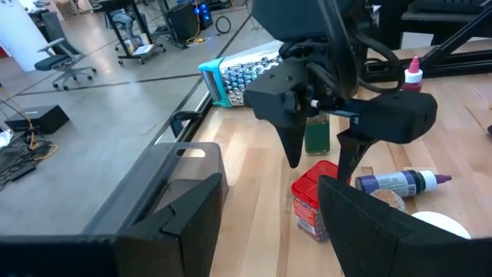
> Where does the container @ (311, 205) sit laterally compared with the fingertips in millimetres? Use signs: + is right.
61
> Estimate depth: the container @ (311, 205). (Unit: millimetres)
279
> In image space from the wrist cam, does the gripper go up or down toward the container @ (311, 205)?
down
